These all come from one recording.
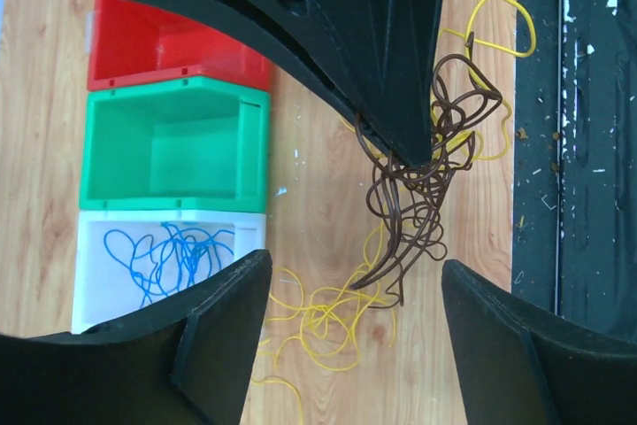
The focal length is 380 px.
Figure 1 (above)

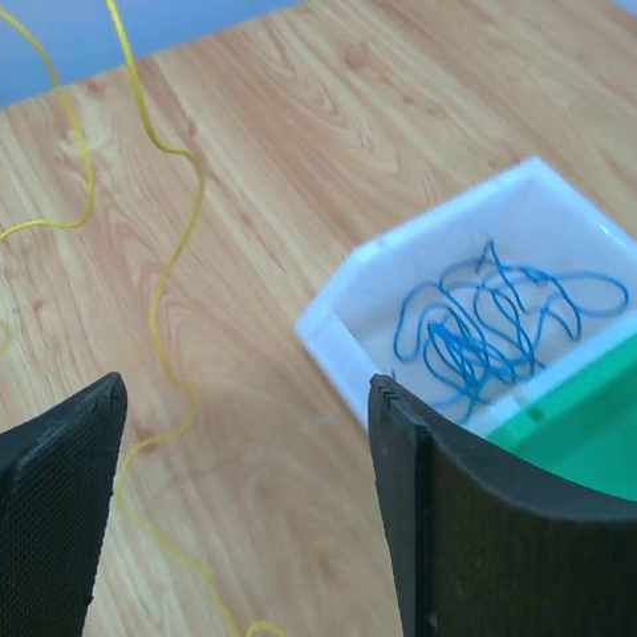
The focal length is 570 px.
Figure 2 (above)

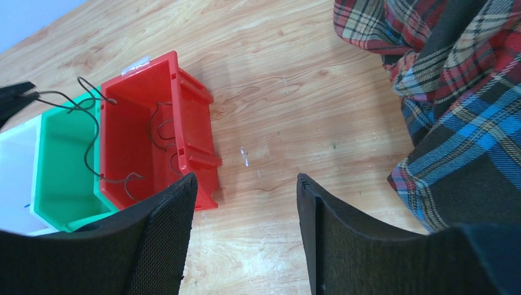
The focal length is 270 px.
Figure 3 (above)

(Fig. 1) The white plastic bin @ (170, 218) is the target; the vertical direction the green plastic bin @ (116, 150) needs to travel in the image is down.
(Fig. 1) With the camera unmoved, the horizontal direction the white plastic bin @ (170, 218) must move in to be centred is right.
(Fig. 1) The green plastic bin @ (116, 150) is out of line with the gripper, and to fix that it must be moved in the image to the right.
